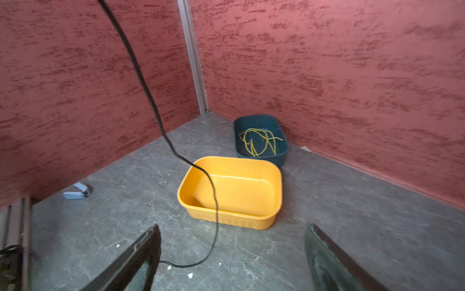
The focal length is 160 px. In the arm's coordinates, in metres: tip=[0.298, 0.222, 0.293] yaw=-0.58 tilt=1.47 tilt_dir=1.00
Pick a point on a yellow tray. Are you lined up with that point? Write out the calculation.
Yellow tray: at (226, 216)
Spot straight below the gripper: below the image
Offset right in the image ≈ -0.024 m
Offset up in the image ≈ 0.161 m
Image right, in the arm's axes = (cos(yaw), sin(yaw)) = (cos(-0.58), sin(-0.58)) = (0.836, -0.548)
Image up, in the arm's axes = (-sin(yaw), cos(yaw)) = (0.548, 0.836)
Move = offset right × image right + offset up × image up = -0.024 × (0.836, -0.548) + 0.161 × (0.548, 0.836) = (0.068, 0.148) m
Goal = tip + move = (0.298, 0.222) + (0.068, 0.148) = (0.366, 0.370) m
Distance to move = √(0.068² + 0.148²) = 0.163 m
Lined up (within 0.02 m)? 0.163 ≥ 0.02, so no
